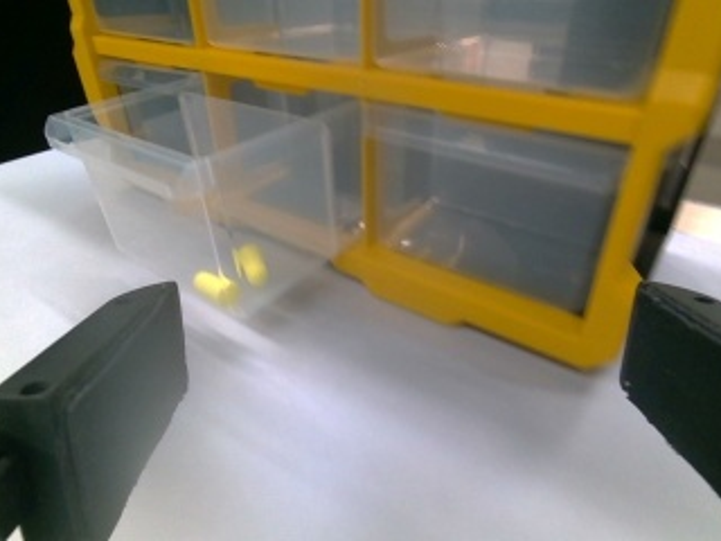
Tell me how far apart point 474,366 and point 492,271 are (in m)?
0.047

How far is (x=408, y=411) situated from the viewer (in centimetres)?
20.9

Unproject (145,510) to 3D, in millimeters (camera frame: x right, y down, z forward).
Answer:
(-78, 87, 176)

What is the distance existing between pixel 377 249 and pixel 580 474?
5.72 inches

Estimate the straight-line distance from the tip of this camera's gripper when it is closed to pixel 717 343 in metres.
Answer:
0.060

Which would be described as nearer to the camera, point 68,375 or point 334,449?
point 68,375

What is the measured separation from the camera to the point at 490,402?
0.212 metres

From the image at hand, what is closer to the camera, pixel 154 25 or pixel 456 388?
pixel 456 388

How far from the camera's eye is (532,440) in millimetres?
195

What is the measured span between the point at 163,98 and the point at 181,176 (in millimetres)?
129

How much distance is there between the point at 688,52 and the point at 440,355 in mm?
152

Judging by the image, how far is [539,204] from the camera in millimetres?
209

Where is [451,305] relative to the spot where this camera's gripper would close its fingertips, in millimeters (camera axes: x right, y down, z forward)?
(37, 11, 132)

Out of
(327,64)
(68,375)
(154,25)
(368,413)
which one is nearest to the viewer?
(68,375)

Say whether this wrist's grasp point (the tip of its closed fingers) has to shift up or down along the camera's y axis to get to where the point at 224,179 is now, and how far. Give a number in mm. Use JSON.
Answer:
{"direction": "up", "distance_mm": 41}

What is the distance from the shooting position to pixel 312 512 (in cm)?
17.3

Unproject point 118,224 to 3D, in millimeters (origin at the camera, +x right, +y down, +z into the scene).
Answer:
(-131, -25, 264)

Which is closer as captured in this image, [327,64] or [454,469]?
[454,469]

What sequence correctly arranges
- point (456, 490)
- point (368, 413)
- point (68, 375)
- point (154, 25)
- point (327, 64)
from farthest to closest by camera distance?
point (154, 25) > point (327, 64) > point (368, 413) > point (456, 490) > point (68, 375)

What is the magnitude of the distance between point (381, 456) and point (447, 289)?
0.290 feet

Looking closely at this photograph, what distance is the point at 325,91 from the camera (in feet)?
0.790

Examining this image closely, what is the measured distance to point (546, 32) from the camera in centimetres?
17.5

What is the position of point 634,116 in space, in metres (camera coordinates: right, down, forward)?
(0.091, -0.052, 0.162)

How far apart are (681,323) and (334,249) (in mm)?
195

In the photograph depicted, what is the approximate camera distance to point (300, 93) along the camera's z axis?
0.848 feet

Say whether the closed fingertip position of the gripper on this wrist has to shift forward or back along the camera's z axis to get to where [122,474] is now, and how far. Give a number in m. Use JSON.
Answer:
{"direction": "back", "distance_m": 0.042}

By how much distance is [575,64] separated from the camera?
17.3 centimetres
